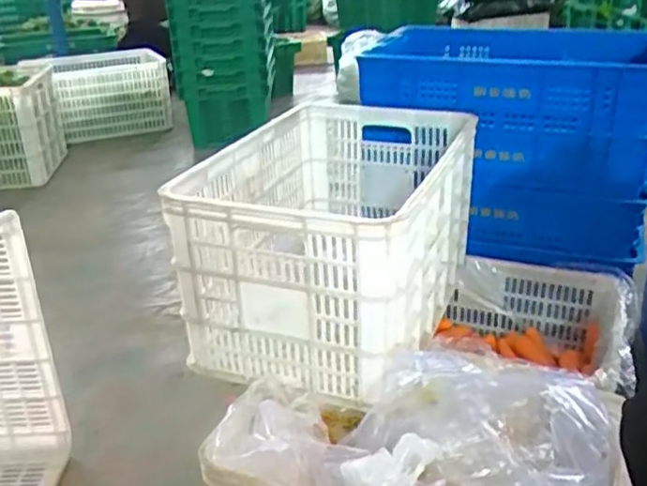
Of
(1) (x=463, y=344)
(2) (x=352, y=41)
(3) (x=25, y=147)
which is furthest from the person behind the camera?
(2) (x=352, y=41)

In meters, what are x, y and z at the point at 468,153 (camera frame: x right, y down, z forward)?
(0.220, -0.136, 1.027)

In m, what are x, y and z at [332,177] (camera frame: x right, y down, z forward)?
(0.016, -0.120, 1.242)

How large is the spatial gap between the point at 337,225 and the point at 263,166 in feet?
1.190

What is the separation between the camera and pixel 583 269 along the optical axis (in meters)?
1.148

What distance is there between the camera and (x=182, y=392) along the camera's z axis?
145.1cm

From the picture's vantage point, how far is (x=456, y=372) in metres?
0.769

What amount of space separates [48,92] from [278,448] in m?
1.617

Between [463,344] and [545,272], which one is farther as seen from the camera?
[545,272]

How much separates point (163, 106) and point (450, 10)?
1120 millimetres

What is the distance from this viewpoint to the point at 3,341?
1.188 m

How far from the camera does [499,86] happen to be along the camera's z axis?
106.8cm

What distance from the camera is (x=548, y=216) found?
45.01 inches

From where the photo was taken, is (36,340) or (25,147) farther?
(25,147)

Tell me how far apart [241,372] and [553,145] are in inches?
23.99

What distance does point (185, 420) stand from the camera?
4.550 ft

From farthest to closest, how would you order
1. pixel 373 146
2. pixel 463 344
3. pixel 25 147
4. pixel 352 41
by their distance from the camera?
pixel 352 41 > pixel 25 147 > pixel 373 146 > pixel 463 344

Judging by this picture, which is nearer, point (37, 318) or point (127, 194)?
point (37, 318)

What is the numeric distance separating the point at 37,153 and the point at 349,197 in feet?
4.462

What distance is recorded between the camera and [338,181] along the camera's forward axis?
1247 millimetres

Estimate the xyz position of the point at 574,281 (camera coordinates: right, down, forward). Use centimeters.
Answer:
(42.9, 6.7, 115.6)

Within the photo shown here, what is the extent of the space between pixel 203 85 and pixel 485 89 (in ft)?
4.435

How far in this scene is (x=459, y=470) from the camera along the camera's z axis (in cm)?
85.1
